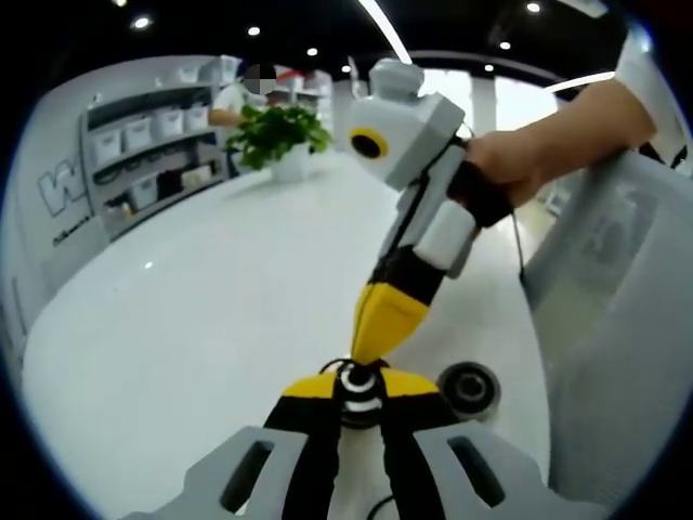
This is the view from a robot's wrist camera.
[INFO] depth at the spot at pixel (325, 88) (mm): 3319
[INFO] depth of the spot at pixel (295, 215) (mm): 425
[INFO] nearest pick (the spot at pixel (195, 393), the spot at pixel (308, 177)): spot at pixel (195, 393)
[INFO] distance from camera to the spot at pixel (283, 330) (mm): 181
